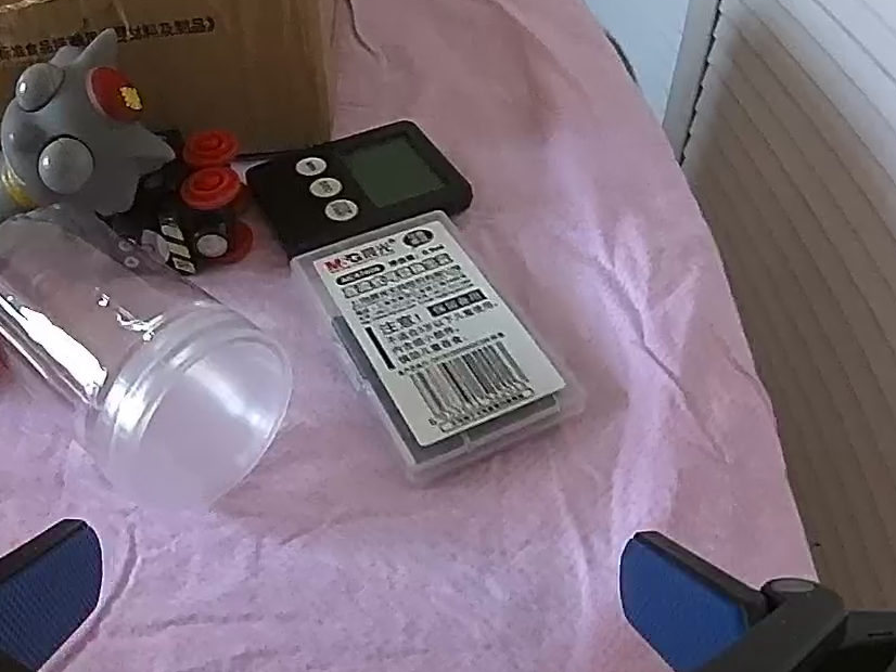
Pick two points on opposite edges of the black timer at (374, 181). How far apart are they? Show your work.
Actual size ~ 6.9 cm
Edges: (263, 210), (449, 163)
Size in pixels = sqrt((449 - 263)**2 + (210 - 163)**2) = 192 px
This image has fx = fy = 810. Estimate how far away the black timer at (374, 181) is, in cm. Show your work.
Depth = focal length * actual size / size in pixels = 810 * 6.9 / 192 = 29.1 cm
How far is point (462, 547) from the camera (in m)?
0.198
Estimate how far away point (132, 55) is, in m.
0.265
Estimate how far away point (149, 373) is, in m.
0.178
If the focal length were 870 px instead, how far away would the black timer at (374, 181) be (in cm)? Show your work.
Depth = focal length * actual size / size in pixels = 870 * 6.9 / 192 = 31.3 cm
